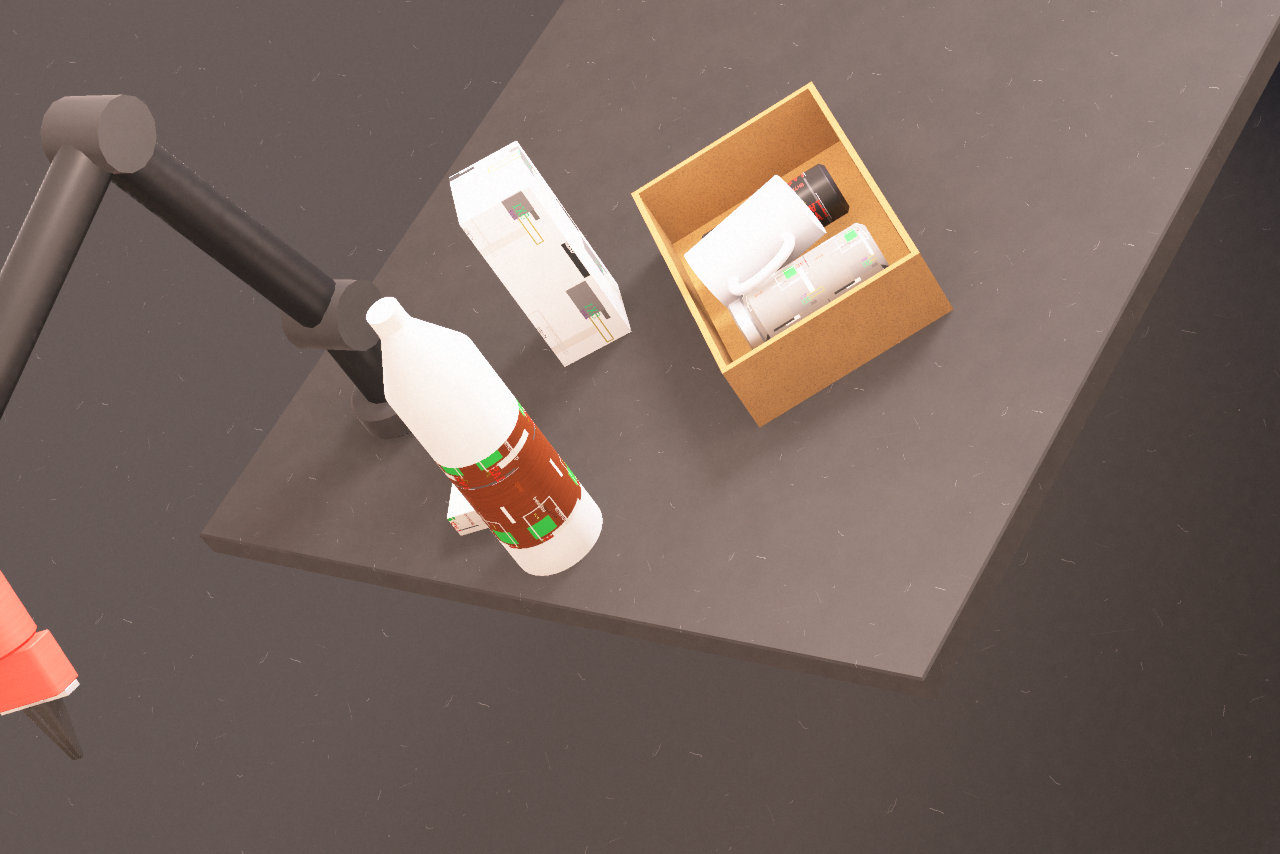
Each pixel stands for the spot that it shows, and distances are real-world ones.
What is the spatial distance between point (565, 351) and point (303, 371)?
1647 millimetres

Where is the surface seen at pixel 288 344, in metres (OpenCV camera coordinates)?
(-0.524, -0.123, 4.498)

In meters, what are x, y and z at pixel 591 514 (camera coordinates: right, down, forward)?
(-0.043, 0.077, 2.674)

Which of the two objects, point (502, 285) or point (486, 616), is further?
point (486, 616)

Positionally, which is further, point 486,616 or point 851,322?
point 486,616

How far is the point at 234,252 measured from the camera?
271.9 cm

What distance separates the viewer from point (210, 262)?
15.556 feet

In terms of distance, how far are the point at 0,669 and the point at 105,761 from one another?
1.517 metres

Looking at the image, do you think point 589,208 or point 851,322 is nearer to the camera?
point 851,322

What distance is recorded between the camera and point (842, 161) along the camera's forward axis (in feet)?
9.370

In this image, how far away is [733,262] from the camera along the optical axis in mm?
2700

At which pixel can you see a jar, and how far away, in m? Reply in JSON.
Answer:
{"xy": [807, 284], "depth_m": 2.658}

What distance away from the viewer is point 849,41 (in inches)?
117.23

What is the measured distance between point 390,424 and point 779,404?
1.402 feet

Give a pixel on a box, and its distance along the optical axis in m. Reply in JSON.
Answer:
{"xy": [539, 253], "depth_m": 2.766}

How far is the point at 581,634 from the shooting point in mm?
3793

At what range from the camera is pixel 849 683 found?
3524 millimetres

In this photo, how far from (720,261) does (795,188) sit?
0.125m

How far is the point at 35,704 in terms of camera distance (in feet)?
8.530
